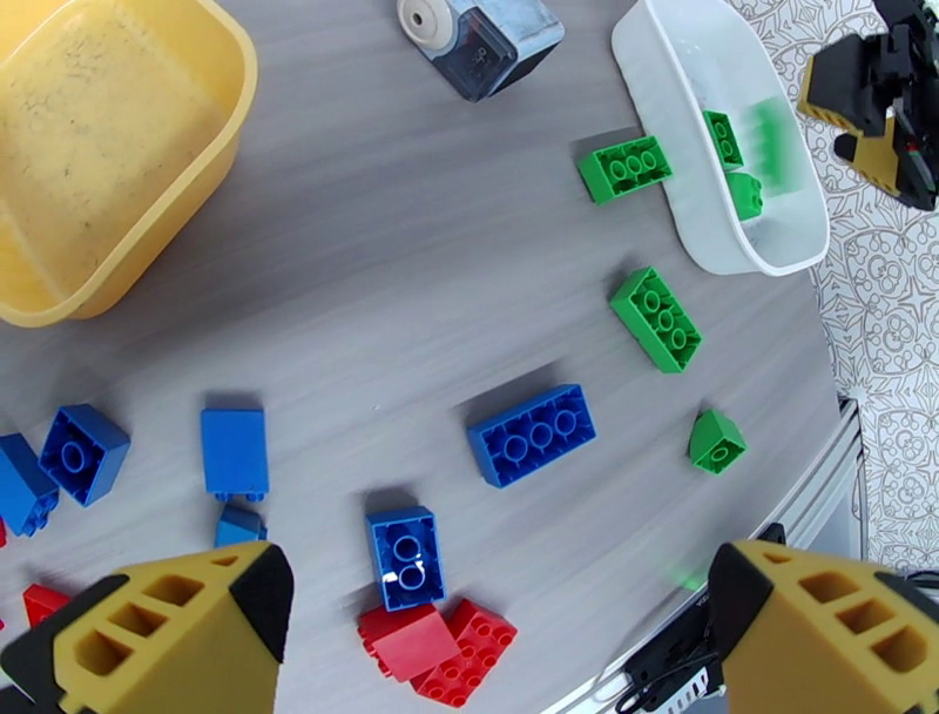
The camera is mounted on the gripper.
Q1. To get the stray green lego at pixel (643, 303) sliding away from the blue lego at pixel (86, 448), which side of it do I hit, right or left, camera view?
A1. Left.

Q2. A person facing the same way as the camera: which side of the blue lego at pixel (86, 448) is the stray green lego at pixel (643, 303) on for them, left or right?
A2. Right.

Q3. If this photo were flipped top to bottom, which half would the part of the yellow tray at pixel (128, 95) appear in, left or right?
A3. Left.

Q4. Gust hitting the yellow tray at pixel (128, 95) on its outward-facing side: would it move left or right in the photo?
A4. Right.

